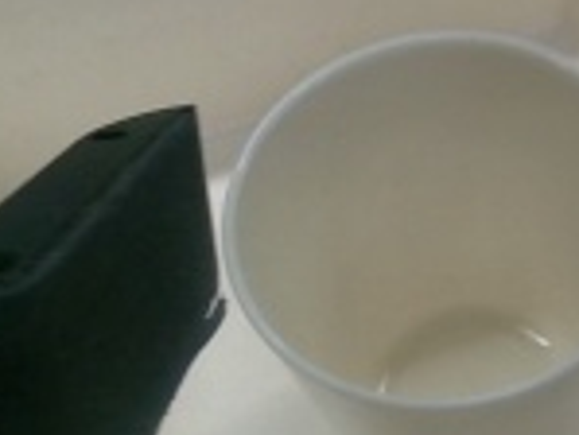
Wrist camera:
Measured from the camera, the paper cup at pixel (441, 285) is 223mm away.
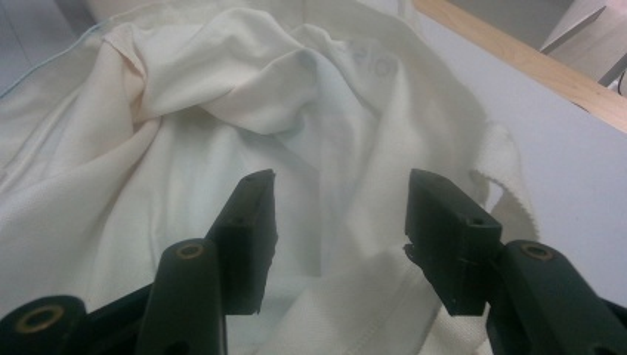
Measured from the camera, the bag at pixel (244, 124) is 223mm away.
